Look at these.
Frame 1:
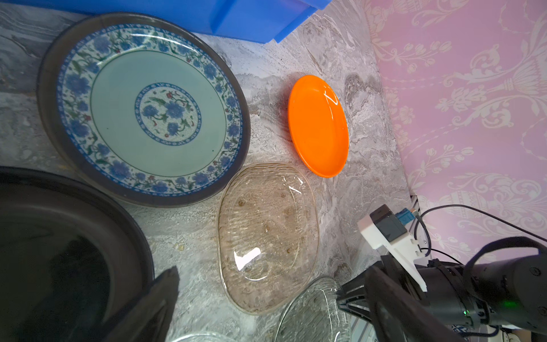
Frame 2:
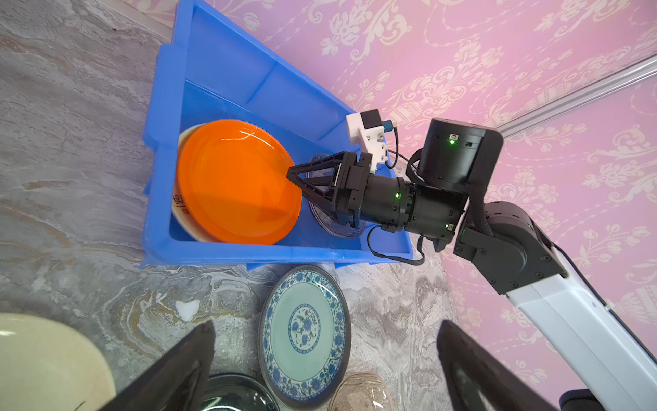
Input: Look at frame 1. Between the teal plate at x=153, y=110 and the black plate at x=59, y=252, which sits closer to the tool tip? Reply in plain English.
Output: Of the teal plate at x=153, y=110 and the black plate at x=59, y=252, the manipulator's fingertips sit nearer to the black plate.
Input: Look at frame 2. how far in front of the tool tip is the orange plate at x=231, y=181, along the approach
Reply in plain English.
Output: The axial distance from the jaws to the orange plate at x=231, y=181 is 194 millimetres.
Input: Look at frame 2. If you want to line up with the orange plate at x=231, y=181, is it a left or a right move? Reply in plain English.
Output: To grasp the orange plate at x=231, y=181, the jaws have to slide left.
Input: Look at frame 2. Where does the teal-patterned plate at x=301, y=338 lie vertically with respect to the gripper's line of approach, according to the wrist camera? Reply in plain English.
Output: In the wrist view, the vertical jog that puts the tool tip in line with the teal-patterned plate at x=301, y=338 is 192 millimetres down.
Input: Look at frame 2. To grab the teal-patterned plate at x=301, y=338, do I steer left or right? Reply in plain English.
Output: Aligning the TCP with the teal-patterned plate at x=301, y=338 requires a shift to the left.
